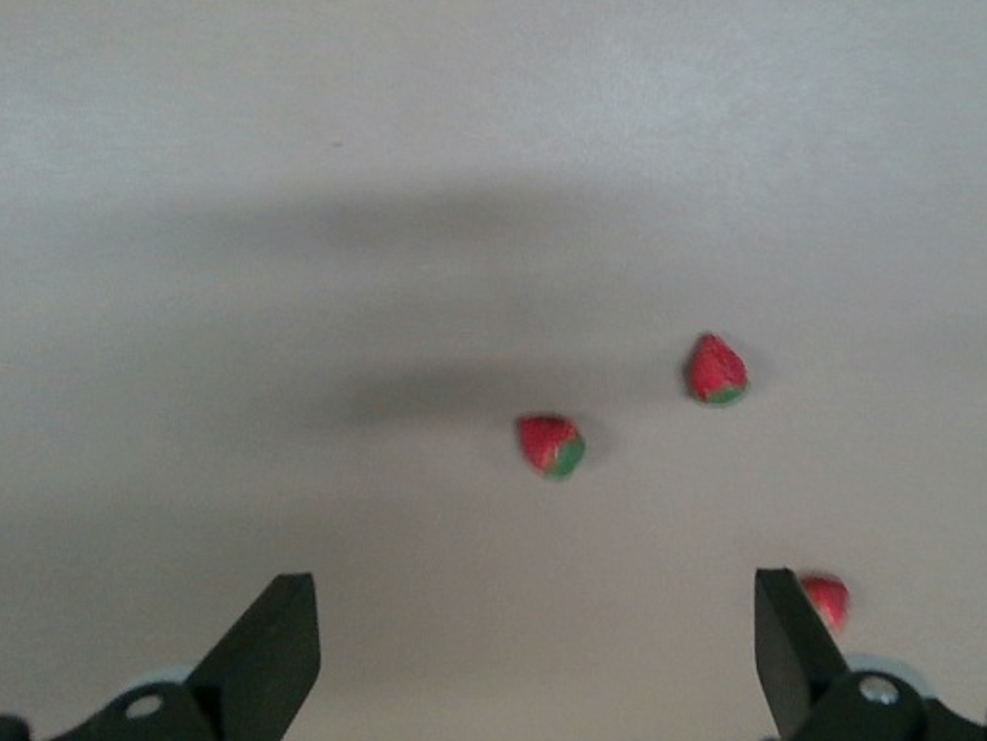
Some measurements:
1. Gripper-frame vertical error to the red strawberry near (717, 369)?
0.4 centimetres up
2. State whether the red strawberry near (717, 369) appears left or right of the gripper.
right
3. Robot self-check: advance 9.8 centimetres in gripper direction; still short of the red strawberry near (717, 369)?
yes
